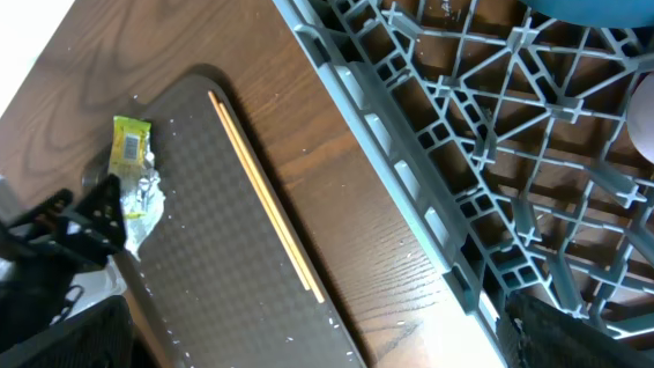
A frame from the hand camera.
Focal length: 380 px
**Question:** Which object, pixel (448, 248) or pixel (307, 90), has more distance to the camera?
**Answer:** Pixel (307, 90)

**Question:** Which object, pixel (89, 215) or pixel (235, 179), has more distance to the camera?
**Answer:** Pixel (235, 179)

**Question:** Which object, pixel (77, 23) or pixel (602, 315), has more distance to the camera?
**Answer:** Pixel (77, 23)

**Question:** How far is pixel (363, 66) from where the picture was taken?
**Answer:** Roughly 30.8 centimetres

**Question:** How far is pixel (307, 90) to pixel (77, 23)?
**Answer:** Roughly 34.2 centimetres

